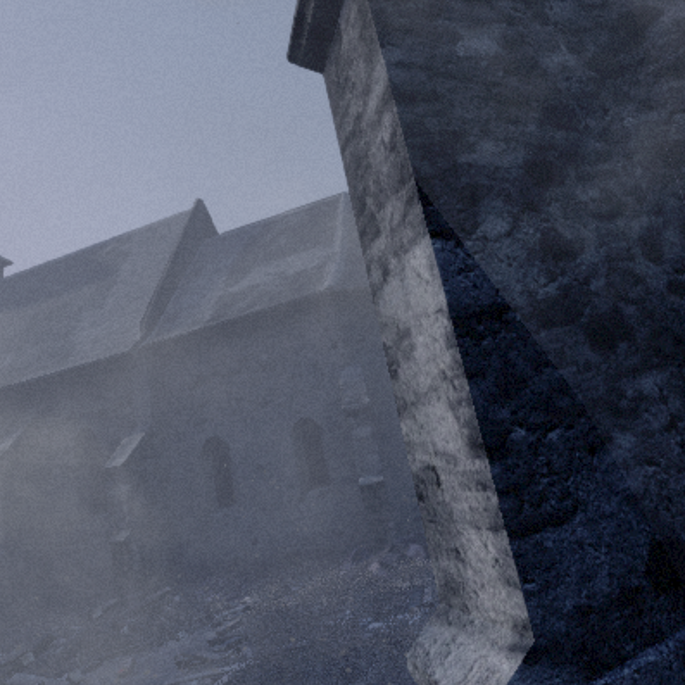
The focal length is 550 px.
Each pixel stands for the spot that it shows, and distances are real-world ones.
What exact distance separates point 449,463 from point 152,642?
12150 mm

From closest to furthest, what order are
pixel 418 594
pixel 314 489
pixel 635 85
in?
1. pixel 635 85
2. pixel 418 594
3. pixel 314 489

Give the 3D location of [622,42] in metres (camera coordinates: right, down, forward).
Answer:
(1.19, -1.28, 2.20)

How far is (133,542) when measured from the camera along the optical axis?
15147 millimetres

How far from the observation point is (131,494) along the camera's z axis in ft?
50.9

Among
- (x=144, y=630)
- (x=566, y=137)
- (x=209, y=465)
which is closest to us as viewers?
(x=566, y=137)

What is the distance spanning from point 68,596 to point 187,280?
397 inches

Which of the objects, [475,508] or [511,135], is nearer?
[475,508]

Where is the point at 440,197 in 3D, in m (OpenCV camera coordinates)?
(0.33, -0.48, 1.78)

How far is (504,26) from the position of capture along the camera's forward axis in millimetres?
2042

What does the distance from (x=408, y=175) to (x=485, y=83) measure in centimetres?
51

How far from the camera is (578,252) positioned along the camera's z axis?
6.11 feet

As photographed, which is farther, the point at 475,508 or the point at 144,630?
the point at 144,630

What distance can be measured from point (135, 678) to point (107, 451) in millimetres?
8277

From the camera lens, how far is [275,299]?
1606cm

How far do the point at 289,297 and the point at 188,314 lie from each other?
3776 mm

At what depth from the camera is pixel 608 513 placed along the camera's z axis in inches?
65.0

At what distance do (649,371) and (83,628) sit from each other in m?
15.1

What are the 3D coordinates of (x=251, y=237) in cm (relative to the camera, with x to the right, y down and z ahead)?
(-312, -377, 2016)

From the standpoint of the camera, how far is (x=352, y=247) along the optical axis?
672 inches

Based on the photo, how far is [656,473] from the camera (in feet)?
5.72

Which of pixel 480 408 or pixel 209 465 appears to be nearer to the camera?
pixel 480 408

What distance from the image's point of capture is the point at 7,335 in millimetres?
21472
